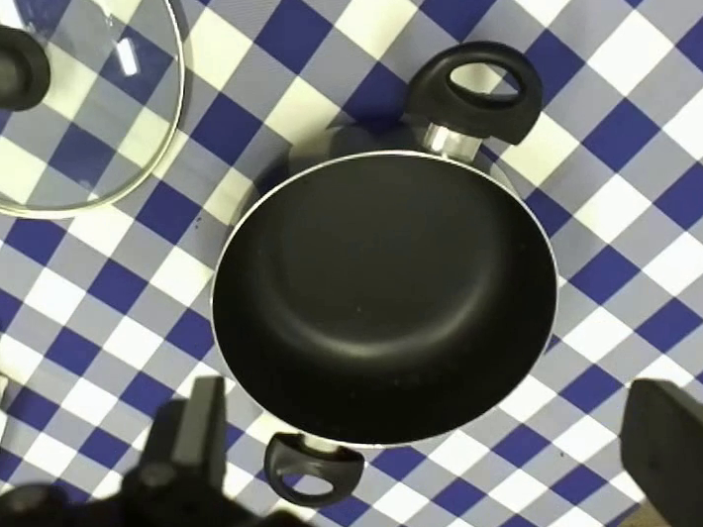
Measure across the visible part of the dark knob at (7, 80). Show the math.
Actual size ≈ 5.3 cm
Endpoints: (7, 27), (7, 109)
Apparent size = 109 − 27 = 82 px
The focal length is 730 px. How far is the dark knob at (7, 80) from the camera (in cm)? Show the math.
Depth = focal length × actual size ÷ apparent size = 730 × 5.3 ÷ 82 = 47.2 cm
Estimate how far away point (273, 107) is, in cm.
54.3
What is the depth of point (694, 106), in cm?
53.1
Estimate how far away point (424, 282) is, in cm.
60.6
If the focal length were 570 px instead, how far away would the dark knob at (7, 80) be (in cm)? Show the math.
Depth = focal length × actual size ÷ apparent size = 570 × 5.3 ÷ 82 = 36.8 cm
